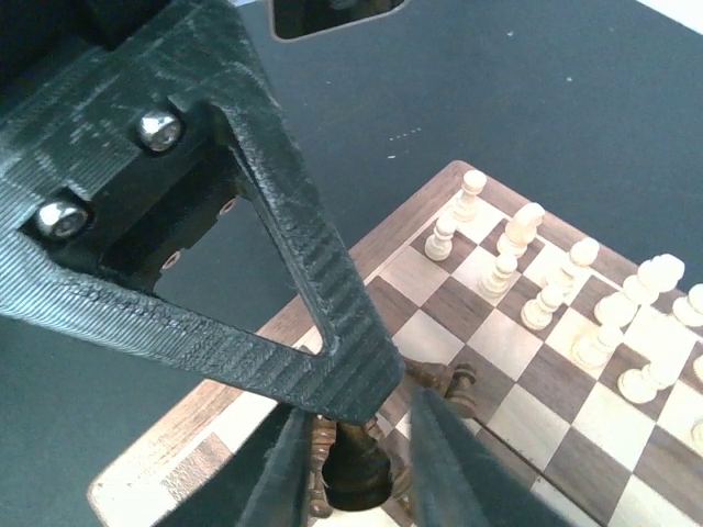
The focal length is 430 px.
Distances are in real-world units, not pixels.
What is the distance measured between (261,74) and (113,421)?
21.7 centimetres

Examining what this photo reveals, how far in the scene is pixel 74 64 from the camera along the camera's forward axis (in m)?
0.066

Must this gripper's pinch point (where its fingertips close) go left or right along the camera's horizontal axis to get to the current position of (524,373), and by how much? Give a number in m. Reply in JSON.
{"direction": "right", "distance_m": 0.087}

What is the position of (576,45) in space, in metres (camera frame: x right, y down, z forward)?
(0.233, -0.224, 0.433)

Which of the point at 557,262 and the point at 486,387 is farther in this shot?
the point at 557,262

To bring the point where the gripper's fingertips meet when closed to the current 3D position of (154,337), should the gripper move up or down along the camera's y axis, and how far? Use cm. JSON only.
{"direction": "up", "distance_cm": 2.1}

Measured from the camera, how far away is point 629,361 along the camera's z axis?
22.2 centimetres

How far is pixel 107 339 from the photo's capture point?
6.8 centimetres

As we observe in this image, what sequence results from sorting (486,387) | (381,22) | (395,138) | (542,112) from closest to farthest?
(486,387) < (395,138) < (542,112) < (381,22)

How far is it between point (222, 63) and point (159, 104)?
0.042 feet

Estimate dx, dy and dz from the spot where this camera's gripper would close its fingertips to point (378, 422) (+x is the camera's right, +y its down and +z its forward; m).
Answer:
(0.012, 0.041, 0.108)

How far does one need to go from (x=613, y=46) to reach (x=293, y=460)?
1.721 ft

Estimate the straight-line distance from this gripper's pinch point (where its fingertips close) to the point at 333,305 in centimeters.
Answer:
3.0

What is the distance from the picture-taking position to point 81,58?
0.218 feet

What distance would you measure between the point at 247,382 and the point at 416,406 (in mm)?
33

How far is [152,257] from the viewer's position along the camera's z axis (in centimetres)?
10.0

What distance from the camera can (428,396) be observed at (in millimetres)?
84

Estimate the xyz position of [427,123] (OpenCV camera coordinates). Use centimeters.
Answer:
(6.8, -11.8, 36.0)

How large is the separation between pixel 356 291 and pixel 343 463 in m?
0.035

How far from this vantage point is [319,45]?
42.1cm

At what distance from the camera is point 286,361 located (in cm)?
7.8

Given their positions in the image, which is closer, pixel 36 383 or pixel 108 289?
pixel 108 289

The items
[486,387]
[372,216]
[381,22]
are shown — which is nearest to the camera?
[486,387]

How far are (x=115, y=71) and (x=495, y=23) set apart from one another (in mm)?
487

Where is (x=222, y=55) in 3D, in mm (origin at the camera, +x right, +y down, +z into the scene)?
(-21, -36, 73)

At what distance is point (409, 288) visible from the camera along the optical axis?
243 millimetres

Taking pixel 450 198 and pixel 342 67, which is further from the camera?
pixel 342 67
